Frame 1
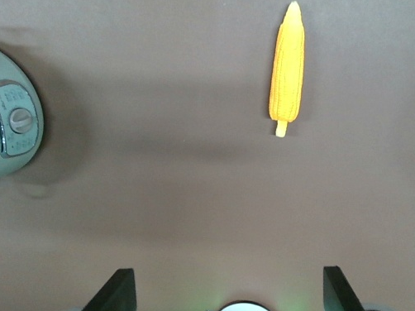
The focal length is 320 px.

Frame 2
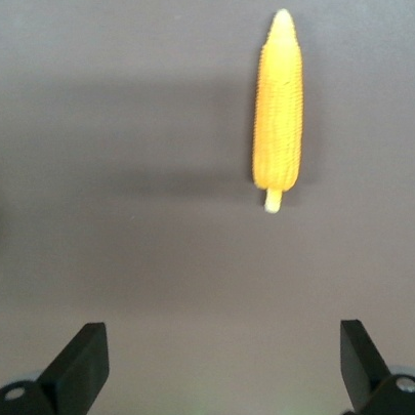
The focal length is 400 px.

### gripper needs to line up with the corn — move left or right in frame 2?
Right

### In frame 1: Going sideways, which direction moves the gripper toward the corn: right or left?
Right

